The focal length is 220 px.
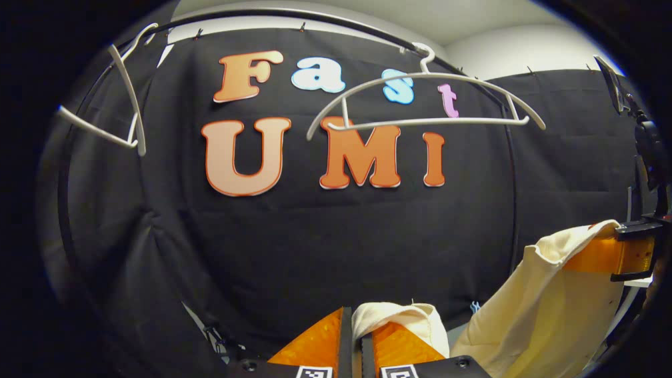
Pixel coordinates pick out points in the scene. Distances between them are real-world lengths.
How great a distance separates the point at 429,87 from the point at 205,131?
92.1cm

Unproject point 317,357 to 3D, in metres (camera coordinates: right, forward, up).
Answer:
(-0.009, 0.057, -0.072)

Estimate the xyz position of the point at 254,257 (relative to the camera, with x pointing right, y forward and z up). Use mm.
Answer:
(-296, 683, -268)

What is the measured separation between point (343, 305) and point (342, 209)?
1.485 feet

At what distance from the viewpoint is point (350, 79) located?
775 mm

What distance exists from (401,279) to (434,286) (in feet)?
0.683

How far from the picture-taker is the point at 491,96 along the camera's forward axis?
0.713 m

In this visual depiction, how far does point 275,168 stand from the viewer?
69.5 centimetres

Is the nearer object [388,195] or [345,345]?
[345,345]

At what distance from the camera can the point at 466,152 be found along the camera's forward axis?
800 millimetres

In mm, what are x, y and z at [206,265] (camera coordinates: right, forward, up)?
(-510, 665, -312)

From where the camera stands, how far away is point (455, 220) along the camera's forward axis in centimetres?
81.1

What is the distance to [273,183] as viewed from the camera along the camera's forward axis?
69.3 cm

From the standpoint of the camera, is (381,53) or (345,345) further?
(381,53)

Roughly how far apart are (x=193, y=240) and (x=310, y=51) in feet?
3.277

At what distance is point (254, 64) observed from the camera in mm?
691

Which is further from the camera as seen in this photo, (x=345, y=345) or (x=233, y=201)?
(x=233, y=201)

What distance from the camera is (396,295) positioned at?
79.7cm

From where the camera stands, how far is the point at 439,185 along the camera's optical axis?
0.792m

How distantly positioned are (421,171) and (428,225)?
0.823 feet

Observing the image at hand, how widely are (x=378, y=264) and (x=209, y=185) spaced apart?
0.715 meters
